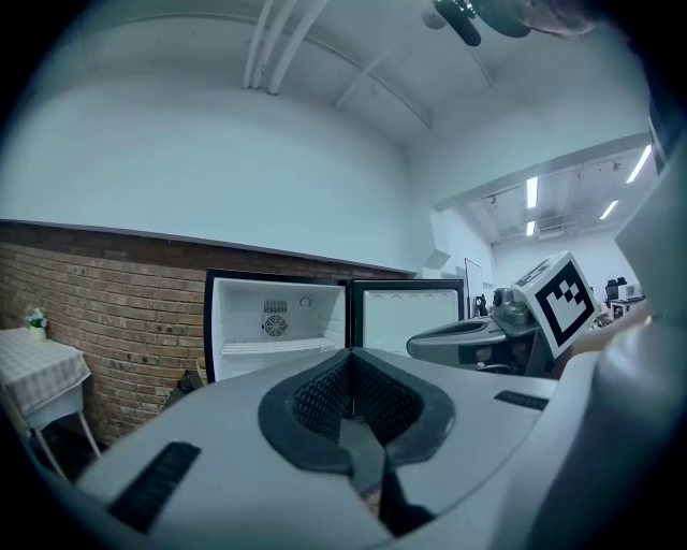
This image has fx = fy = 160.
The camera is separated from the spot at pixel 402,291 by 20.3 inches.
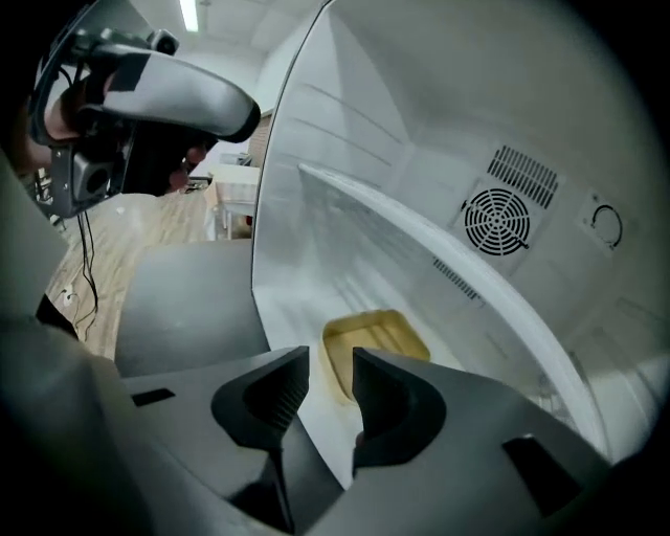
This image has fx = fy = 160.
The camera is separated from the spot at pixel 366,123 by 6.3 inches.
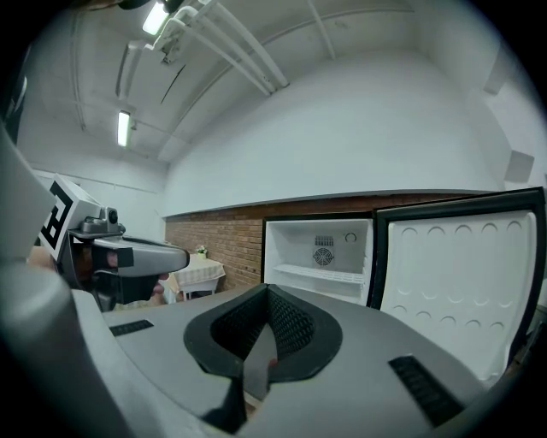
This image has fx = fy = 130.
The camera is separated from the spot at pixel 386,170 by 24.2 inches.
